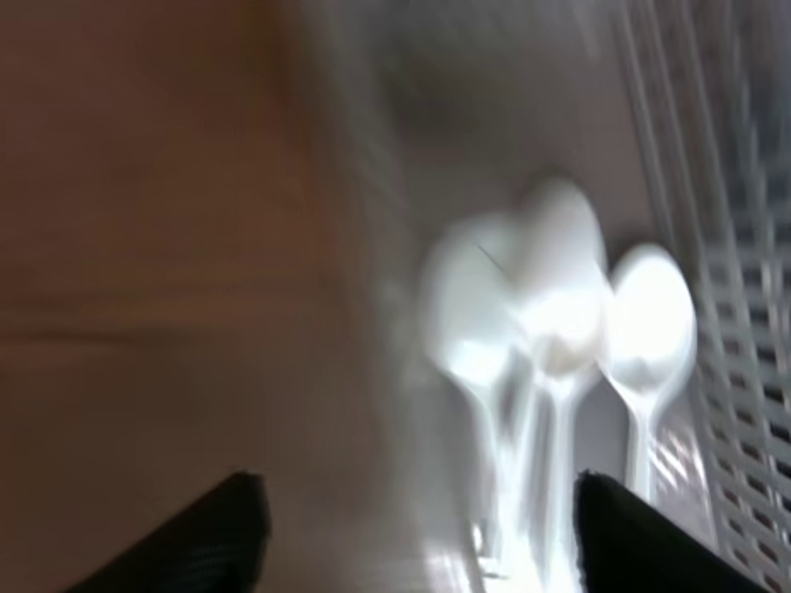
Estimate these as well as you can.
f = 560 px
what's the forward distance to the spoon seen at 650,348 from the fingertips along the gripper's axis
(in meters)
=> Only counting the approach direction, the spoon seen at 650,348 is forward of the fingertip plane by 0.144 meters.
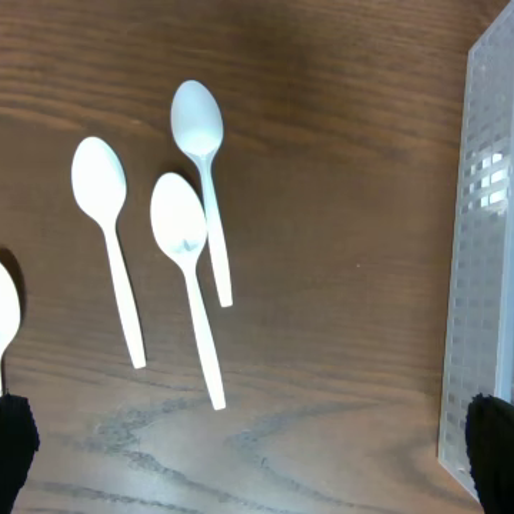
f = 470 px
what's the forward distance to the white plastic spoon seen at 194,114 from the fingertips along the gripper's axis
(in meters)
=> Only counting the approach direction, the white plastic spoon seen at 194,114 is forward of the fingertip plane by 0.277 meters.
